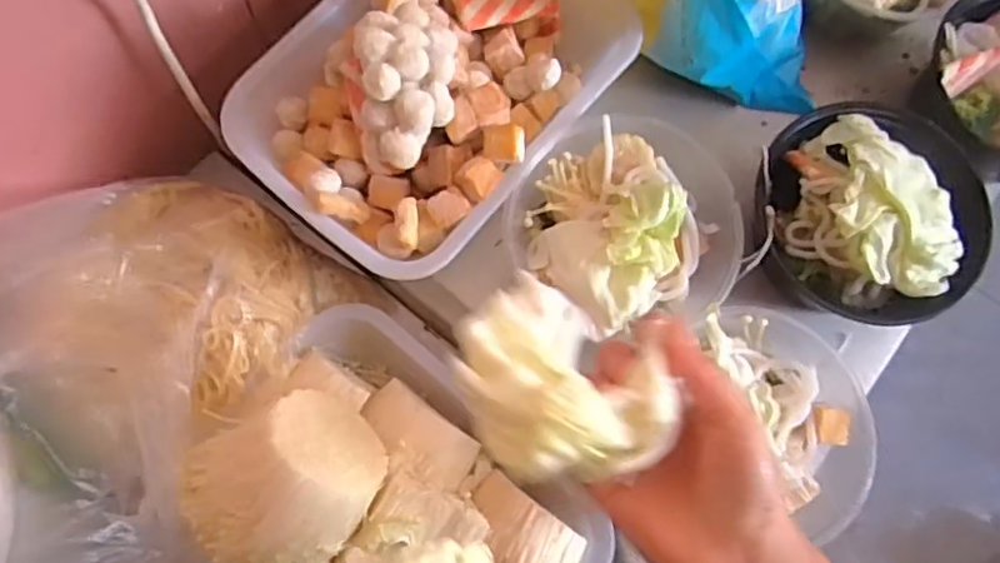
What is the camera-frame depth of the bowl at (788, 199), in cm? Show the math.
Edge pixels: (768, 203), (990, 205)
Actual size across the line of sight ≈ 16.5 cm
Apparent size = √((990 − 768)² + (205 − 203)²) = 222 px
Focal length ≈ 720 px
Depth = focal length × actual size / apparent size = 720 × 16.5 / 222 = 53.5 cm
